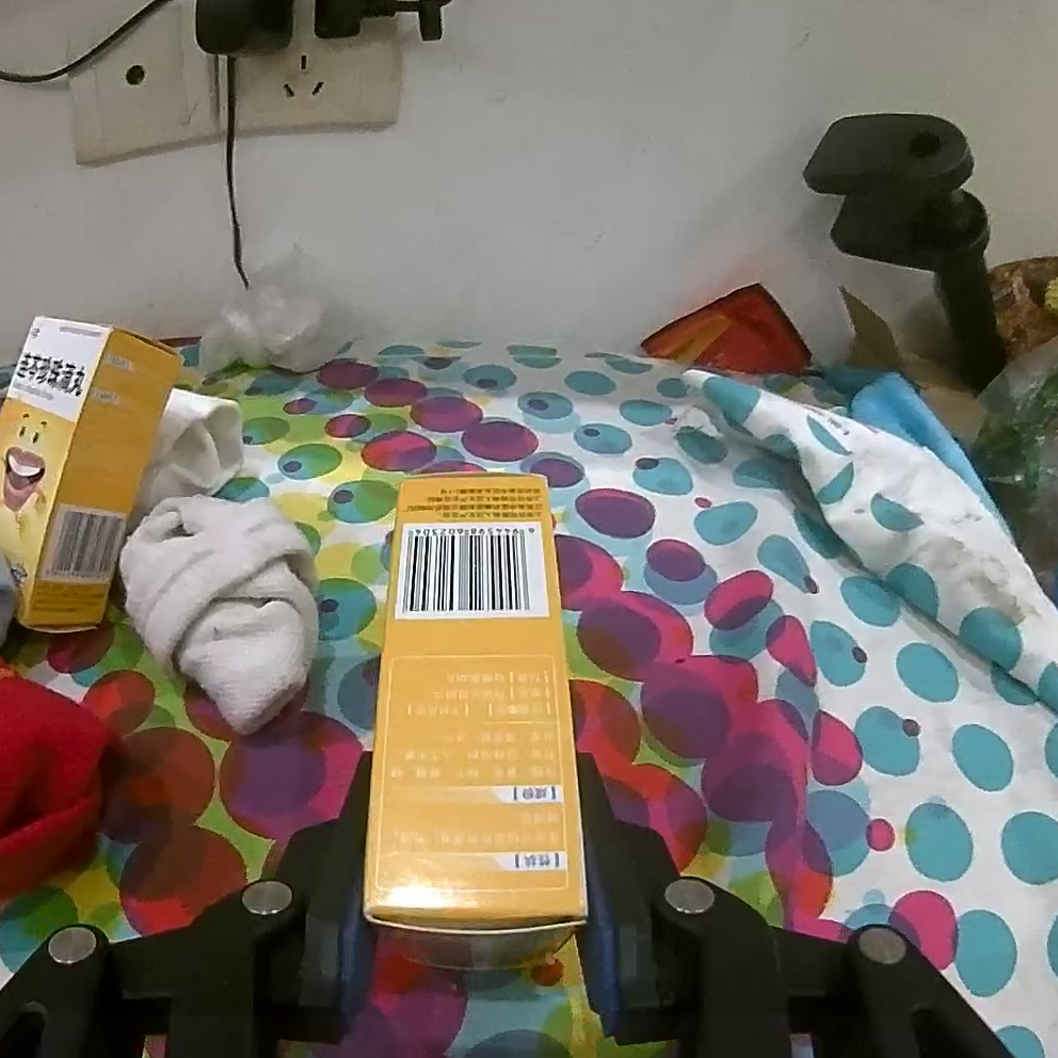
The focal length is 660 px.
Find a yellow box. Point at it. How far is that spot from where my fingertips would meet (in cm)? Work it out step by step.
Where the fingertips would meet: pixel (479, 785), depth ≈ 12.9 cm
Yellow box: pixel (473, 869), depth ≈ 8.3 cm
Ahead = object depth - fingertip depth = 8.3 - 12.9 = -4.6 cm
Right of the fingertips ≈ -0.1 cm
Down from the fingertips ≈ -0.1 cm
Distance = sqrt(ahead^2 + right^2 + down^2) = sqrt((-4.6)^2 + (-0.1)^2 + (-0.1)^2) = 4.6 cm
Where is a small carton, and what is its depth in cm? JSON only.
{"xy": [87, 393], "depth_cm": 14.4}
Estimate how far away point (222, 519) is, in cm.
16.4
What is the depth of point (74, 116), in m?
0.22
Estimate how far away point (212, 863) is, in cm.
13.2
